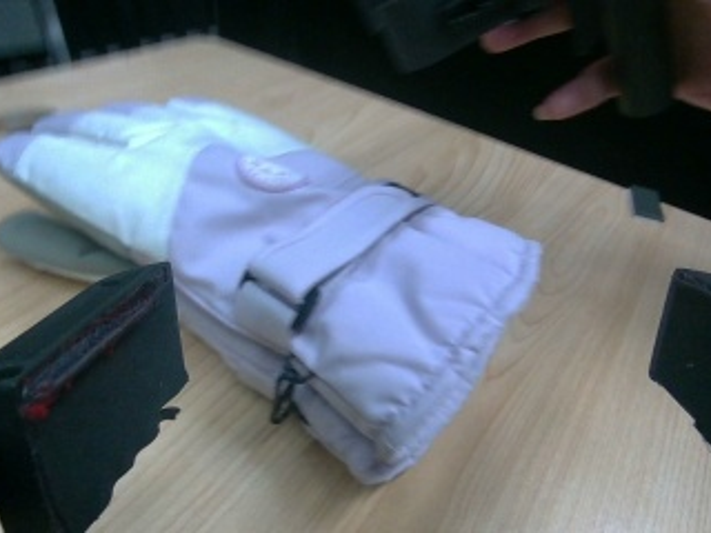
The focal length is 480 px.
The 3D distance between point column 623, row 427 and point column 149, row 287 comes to 21.4 centimetres.
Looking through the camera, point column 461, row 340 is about 15.1 centimetres away.
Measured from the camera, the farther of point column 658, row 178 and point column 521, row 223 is point column 658, row 178.
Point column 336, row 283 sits 16.4 centimetres from the camera.
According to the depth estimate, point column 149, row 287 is 7.5 centimetres from the camera.
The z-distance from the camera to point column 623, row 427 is 21.0 centimetres.
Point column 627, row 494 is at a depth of 18.7 centimetres.
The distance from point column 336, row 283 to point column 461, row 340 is 4.5 centimetres.
